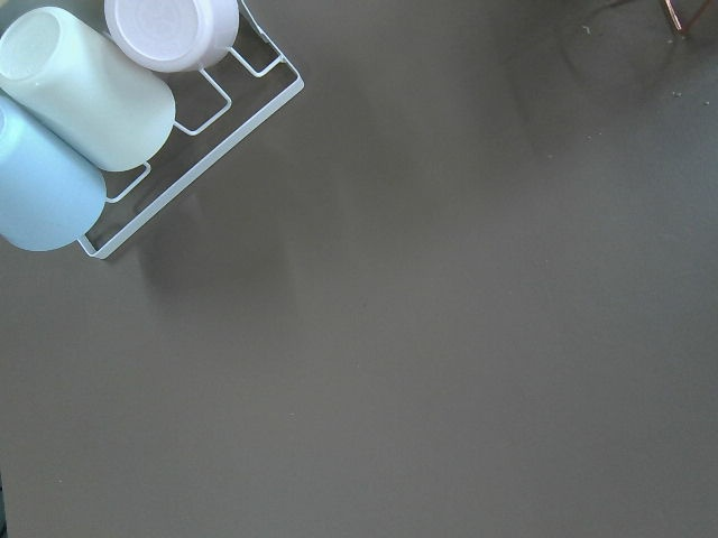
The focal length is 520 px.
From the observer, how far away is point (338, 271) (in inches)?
16.07

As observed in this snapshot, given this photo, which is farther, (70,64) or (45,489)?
(45,489)

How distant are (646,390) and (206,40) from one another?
0.363 metres

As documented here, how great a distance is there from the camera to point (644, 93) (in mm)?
389

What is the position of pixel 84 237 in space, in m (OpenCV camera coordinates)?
(-0.233, -0.030, 0.442)

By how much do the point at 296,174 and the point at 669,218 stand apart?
28.1 centimetres

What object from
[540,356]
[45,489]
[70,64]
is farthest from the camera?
[45,489]

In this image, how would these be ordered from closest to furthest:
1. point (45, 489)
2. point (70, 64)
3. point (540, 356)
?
point (70, 64) → point (540, 356) → point (45, 489)

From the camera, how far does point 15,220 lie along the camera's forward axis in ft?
1.038

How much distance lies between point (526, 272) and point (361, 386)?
149 millimetres

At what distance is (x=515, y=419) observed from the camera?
0.373 meters

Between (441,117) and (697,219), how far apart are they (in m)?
0.200

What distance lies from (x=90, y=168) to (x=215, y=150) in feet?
0.367

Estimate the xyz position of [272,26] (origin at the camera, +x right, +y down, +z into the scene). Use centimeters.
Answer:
(-7.5, -21.0, 44.6)

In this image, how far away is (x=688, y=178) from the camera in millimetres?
376

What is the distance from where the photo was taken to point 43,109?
0.978 feet

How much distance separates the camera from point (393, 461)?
15.05 inches

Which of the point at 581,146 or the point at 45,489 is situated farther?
the point at 45,489

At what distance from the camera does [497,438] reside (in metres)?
0.373

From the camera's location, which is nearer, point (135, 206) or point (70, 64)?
point (70, 64)

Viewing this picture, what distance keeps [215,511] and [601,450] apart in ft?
0.939

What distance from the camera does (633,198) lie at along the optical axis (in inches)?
14.97

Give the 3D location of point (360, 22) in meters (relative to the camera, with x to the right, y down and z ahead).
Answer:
(0.001, -0.207, 0.433)
